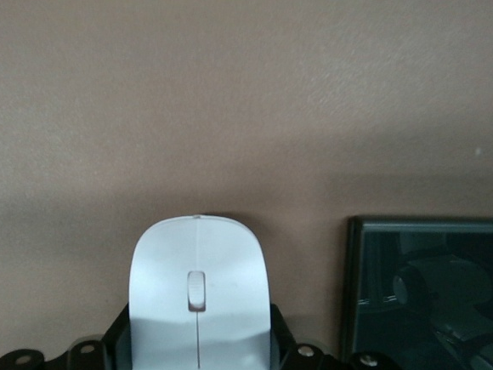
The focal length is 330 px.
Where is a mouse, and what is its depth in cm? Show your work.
Location: (199, 296)
Opposite edges: (129, 311), (269, 311)
Apparent span = 269 - 129 = 140 px
Real span ≈ 5.6 cm
Depth = focal length * real span / apparent span = 330 * 5.6 / 140 = 13.2 cm
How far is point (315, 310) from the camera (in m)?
0.149
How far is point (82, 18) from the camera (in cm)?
13.4
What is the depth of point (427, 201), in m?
0.140
